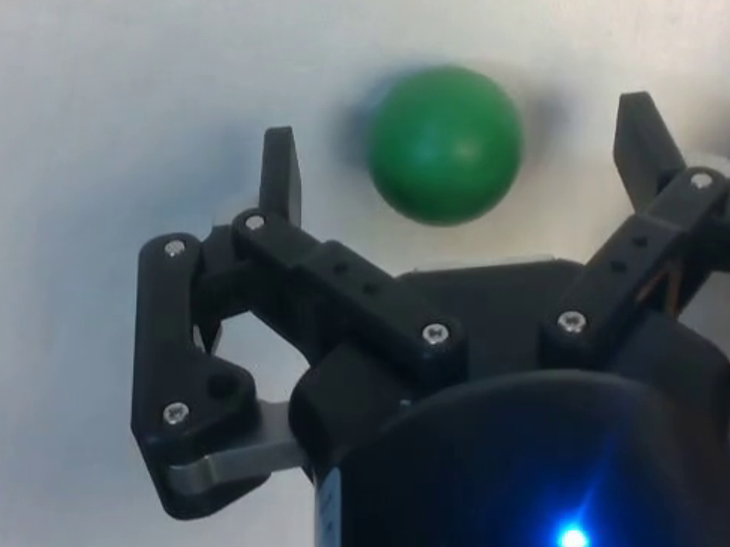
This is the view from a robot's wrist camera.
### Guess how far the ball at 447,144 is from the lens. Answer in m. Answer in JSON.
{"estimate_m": 0.233}

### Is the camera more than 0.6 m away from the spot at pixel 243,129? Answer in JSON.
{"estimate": false}

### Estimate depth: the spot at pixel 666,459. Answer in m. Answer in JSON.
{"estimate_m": 0.111}

